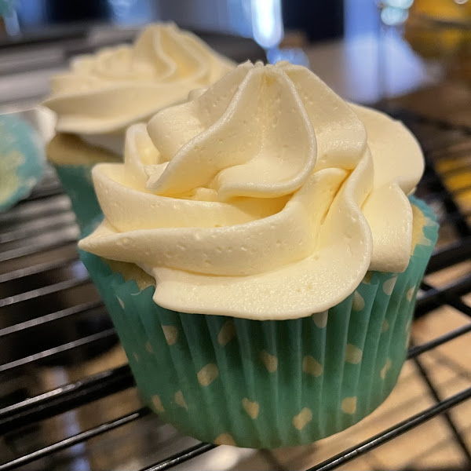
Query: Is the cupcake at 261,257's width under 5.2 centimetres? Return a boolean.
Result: False
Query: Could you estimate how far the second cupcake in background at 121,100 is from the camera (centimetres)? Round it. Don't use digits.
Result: Twenty-five centimetres.
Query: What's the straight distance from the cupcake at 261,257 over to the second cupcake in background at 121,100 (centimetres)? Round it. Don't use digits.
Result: Eleven centimetres.
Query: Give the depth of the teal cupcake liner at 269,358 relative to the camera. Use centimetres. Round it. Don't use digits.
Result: Sixteen centimetres.
